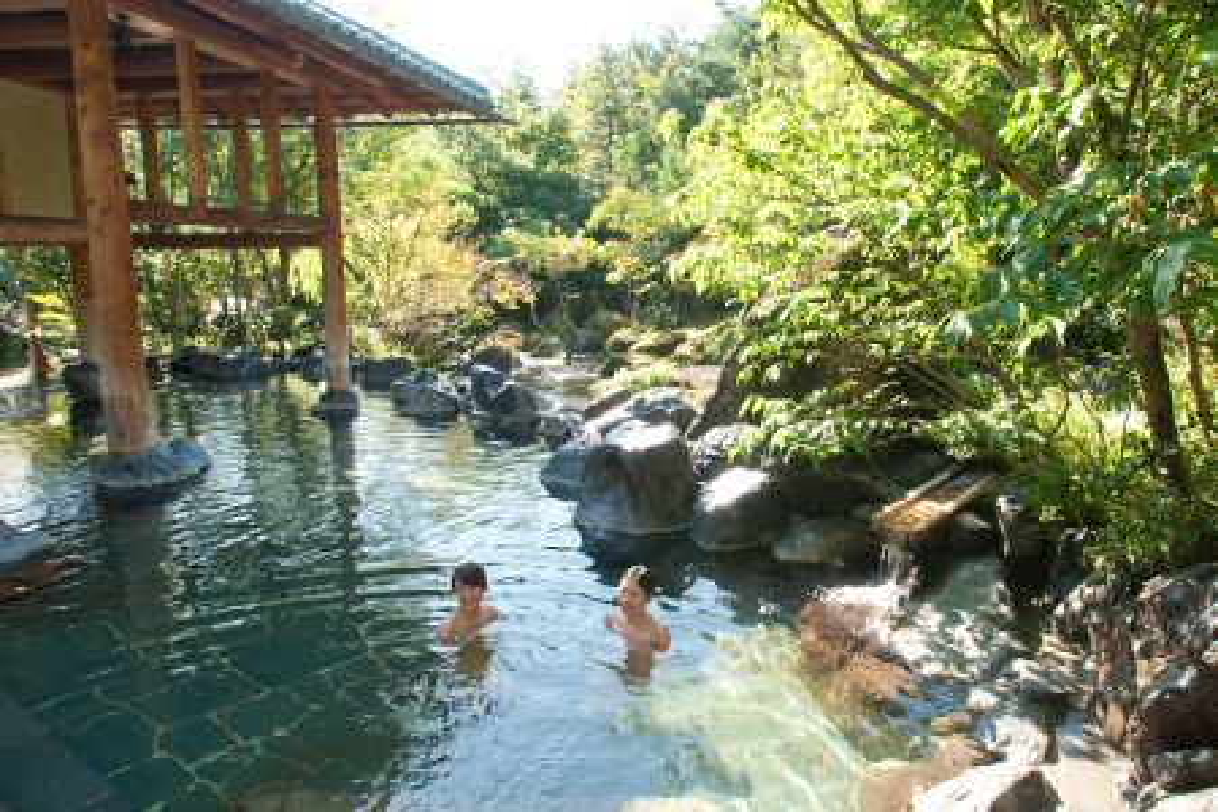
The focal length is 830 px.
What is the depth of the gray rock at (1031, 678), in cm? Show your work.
Endpoints: (1004, 667), (1069, 700)
True size ≈ 40.0 cm
Size in the image = √((1069 − 1004)² + (700 − 667)²) = 73 px
Distance = focal length × true size ÷ size in the image = 830 × 40.0 ÷ 73 = 454.8 cm
